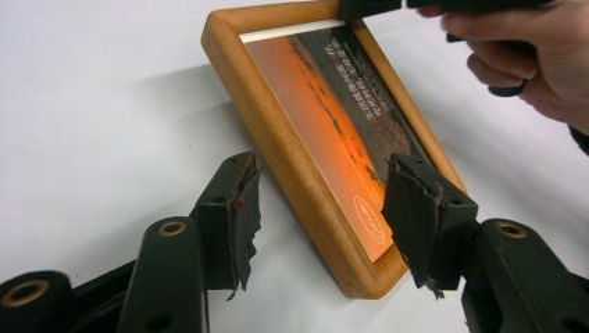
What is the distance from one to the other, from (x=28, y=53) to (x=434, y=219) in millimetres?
234

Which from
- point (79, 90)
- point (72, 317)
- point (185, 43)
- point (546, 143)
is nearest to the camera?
point (72, 317)

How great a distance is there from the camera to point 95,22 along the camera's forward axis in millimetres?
209

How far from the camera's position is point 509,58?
0.205 m

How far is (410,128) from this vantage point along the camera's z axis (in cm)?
20.9

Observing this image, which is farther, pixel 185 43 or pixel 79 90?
pixel 185 43

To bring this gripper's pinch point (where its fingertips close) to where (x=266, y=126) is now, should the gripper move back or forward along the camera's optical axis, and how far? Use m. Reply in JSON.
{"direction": "forward", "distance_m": 0.039}

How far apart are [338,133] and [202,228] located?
116 millimetres

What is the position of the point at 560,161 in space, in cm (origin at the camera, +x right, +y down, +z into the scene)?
(27.9, -0.5, 31.4)

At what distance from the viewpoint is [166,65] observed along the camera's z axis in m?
0.208

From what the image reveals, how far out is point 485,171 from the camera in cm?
26.2

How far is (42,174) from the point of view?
0.144 metres

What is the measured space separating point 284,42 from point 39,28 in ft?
0.519

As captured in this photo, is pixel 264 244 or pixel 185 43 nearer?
pixel 264 244

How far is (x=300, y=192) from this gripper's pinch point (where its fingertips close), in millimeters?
39

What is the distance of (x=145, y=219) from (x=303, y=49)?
0.431ft

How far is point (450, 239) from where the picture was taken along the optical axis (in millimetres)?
77

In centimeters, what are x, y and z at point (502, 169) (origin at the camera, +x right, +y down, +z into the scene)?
(18.8, 0.3, 27.1)

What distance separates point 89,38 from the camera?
0.658 ft

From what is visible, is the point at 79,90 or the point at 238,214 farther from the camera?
the point at 79,90

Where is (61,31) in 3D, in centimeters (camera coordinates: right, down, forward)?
(-15.2, -8.9, 19.6)

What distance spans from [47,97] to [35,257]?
0.300ft

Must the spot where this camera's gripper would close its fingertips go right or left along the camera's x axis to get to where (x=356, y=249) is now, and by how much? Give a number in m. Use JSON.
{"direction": "right", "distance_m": 0.021}

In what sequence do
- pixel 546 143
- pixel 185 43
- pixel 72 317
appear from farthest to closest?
pixel 546 143 → pixel 185 43 → pixel 72 317

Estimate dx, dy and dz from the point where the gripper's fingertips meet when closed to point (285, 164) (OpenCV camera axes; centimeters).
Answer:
(-1.4, -0.9, 3.8)

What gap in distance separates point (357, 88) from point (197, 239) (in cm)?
15.9

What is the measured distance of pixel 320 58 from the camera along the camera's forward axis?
18.9 centimetres
